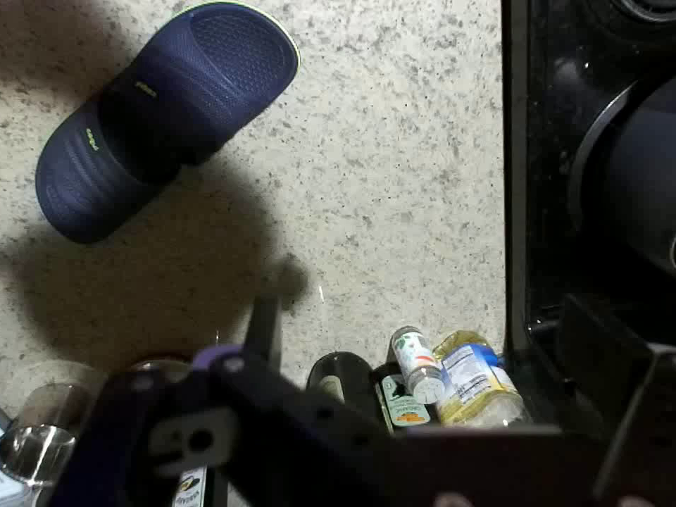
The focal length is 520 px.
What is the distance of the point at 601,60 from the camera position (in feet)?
1.75

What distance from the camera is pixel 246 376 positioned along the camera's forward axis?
0.11 metres

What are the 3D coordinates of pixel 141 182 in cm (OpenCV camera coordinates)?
(-19.3, -7.0, 50.2)

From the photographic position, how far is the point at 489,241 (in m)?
0.67

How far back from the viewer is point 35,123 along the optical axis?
509 millimetres

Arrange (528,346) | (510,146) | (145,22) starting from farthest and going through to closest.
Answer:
(528,346)
(510,146)
(145,22)

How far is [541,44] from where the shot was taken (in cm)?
51.4

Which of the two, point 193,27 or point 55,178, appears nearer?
point 193,27

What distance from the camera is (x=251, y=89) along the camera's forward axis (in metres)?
0.47

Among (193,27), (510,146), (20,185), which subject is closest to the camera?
(193,27)

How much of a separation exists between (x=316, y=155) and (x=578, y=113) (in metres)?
0.28

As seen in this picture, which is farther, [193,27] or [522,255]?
[522,255]

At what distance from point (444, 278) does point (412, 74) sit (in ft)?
0.88

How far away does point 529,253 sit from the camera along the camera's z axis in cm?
64.3

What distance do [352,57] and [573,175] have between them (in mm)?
282

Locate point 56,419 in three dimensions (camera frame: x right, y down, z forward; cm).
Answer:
(-34.0, 20.1, 61.4)

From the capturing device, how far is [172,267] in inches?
24.16

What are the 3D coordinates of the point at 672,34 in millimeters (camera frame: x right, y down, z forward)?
(334, -219, 530)

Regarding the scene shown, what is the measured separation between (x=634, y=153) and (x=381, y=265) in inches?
11.79

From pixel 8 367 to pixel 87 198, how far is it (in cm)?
30.2

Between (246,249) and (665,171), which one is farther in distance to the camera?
(246,249)

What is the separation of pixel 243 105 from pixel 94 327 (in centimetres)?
35.7

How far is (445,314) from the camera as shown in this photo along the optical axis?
2.358ft
